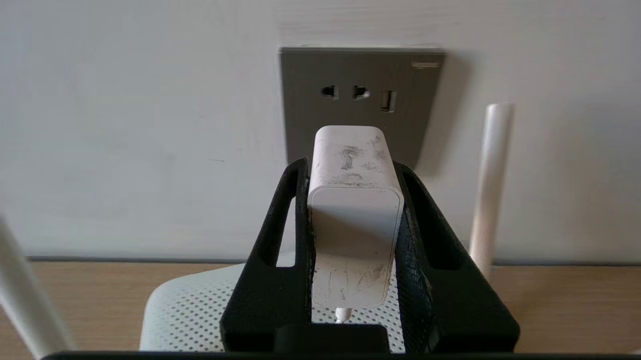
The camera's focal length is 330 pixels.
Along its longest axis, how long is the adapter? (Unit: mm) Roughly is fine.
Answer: About 67 mm
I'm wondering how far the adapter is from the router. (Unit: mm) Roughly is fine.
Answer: About 204 mm
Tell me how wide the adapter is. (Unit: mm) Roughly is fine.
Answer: About 27 mm
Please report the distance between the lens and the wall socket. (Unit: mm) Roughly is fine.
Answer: About 188 mm
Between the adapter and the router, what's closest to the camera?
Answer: The adapter
